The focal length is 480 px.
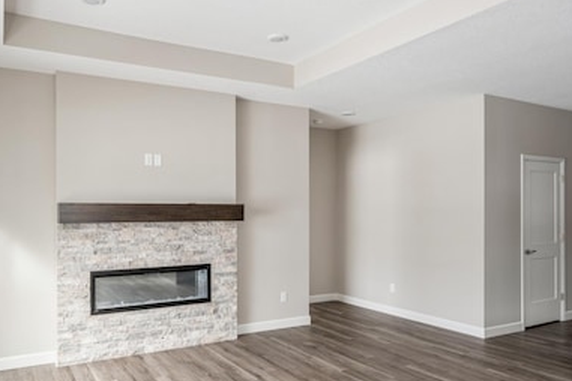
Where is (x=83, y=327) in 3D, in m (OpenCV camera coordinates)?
(-1.88, 1.27, 4.28)

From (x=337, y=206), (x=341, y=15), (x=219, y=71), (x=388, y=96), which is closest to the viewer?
(x=341, y=15)

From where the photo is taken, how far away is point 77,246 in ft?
14.1

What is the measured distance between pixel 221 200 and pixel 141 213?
0.96 meters

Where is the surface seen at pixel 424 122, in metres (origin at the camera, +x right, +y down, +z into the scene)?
(1.70, -0.84, 6.13)

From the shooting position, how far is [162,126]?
486cm

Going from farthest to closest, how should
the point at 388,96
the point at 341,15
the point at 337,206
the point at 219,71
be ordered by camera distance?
the point at 337,206 → the point at 388,96 → the point at 219,71 → the point at 341,15

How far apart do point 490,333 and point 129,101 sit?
456cm

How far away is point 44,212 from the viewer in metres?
4.31

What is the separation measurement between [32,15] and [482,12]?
329 cm

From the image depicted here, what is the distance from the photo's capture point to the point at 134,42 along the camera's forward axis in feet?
13.7

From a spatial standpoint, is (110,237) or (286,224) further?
(286,224)

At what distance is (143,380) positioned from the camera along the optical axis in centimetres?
386

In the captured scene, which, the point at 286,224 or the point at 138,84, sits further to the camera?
the point at 286,224

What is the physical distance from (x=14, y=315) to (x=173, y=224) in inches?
65.6

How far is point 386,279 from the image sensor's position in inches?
260

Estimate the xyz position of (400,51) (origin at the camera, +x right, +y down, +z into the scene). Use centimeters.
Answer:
(91, -111, 398)

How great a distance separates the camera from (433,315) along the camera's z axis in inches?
233

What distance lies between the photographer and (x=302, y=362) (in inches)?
174

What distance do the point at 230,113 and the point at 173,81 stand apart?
78cm

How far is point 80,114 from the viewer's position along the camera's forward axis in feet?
14.5

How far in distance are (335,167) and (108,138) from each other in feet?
12.8
